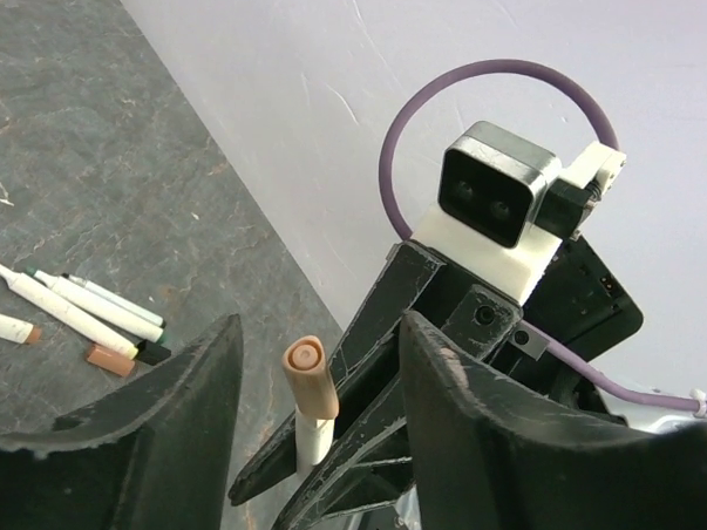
### Which is further into the scene, the surface at (353, 242) or the surface at (303, 456)? Return JSON.
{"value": "surface at (353, 242)"}

### Camera distance of the surface at (147, 52)? (Unit: cm) Return JSON.
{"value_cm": 63.6}

### How far off is the surface at (291, 258) from whoever took this picture? (Unit: cm) Return JSON.
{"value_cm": 66.9}

